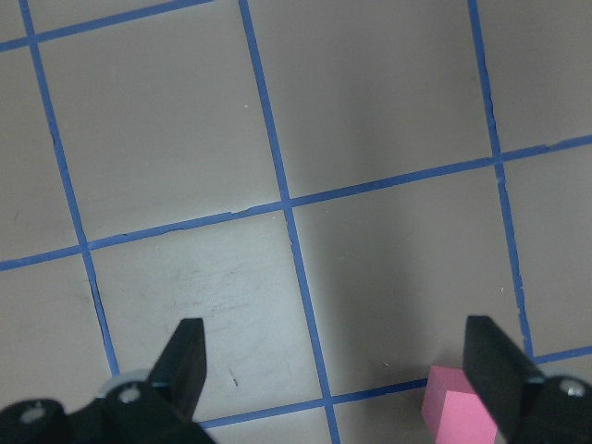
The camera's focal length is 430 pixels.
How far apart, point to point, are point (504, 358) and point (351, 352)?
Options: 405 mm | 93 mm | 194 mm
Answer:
405 mm
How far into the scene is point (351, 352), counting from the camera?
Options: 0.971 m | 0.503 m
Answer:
0.503 m
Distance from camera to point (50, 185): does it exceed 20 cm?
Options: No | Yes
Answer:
Yes
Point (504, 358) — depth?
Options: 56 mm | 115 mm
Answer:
115 mm
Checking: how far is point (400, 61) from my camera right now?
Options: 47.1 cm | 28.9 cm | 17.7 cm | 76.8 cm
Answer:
47.1 cm
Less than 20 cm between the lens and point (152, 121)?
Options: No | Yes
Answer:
No
